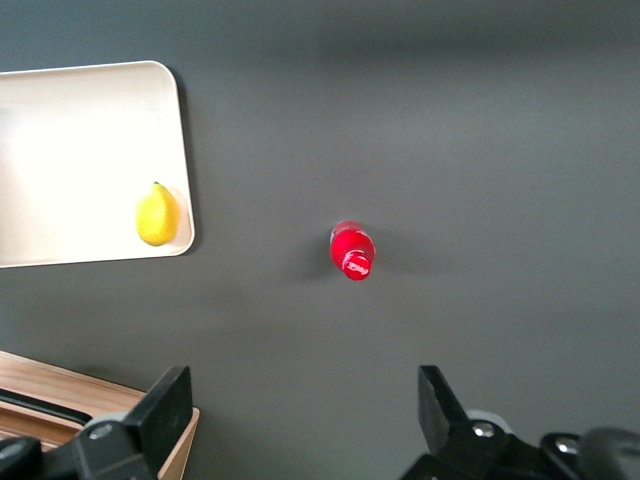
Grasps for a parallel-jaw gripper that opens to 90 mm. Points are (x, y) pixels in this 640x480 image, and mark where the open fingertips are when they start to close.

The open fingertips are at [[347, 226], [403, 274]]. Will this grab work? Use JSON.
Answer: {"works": false, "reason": "slips"}

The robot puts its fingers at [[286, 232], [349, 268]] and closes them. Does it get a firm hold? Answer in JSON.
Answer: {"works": false, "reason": "finger_hits_object"}

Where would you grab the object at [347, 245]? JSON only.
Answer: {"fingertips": [[325, 234], [386, 274]]}

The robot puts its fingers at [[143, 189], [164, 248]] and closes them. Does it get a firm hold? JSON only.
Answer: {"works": true}

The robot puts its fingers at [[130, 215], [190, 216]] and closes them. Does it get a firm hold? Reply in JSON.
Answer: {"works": true}

